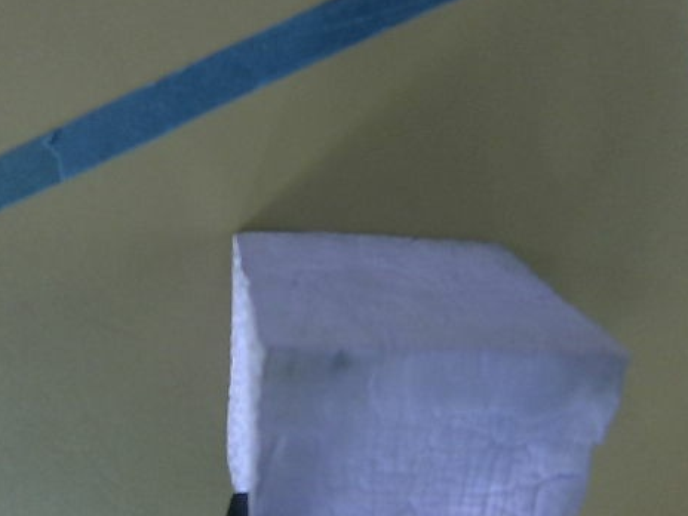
<question>Depth of the point at (208,103) from the viewer, in inches?</question>
<answer>5.7</answer>
<question>Need depth of the point at (390,260) from the camera. Report lengths in inches.</question>
<answer>5.8</answer>
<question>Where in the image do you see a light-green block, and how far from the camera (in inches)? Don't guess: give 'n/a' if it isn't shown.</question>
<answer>n/a</answer>
